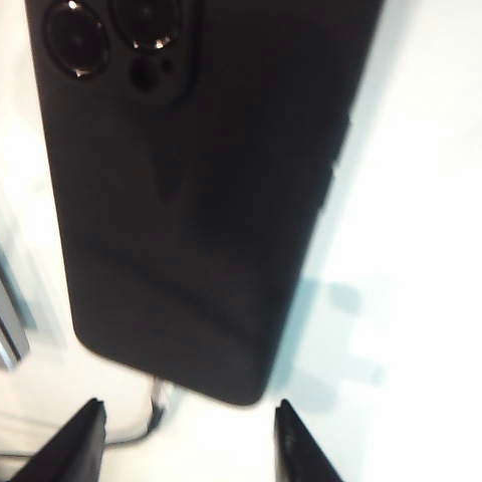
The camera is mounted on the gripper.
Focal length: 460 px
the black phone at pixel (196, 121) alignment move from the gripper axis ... 0.1 centimeters to the left / 4.9 centimeters up
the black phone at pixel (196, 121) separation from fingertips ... 6.7 centimeters
